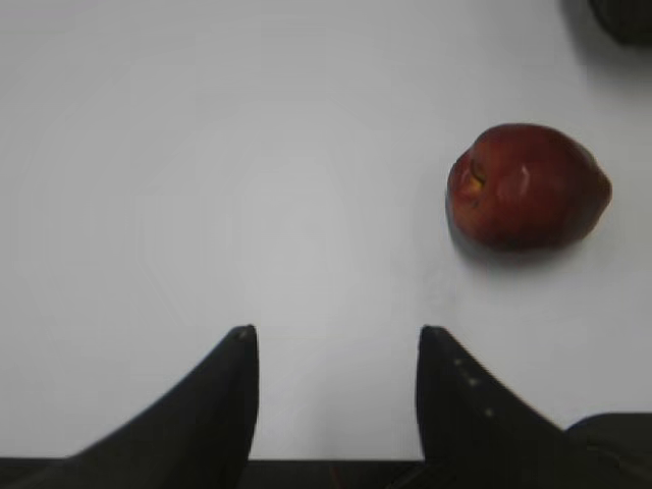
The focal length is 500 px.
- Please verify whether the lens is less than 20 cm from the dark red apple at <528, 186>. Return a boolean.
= False
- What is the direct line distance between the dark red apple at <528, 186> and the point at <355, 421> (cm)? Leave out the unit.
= 15.6
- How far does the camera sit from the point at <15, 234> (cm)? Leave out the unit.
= 32.4
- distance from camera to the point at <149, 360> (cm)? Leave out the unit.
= 29.4
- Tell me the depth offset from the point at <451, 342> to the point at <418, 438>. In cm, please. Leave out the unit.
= 16.8
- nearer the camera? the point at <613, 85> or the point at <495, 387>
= point at <495, 387>
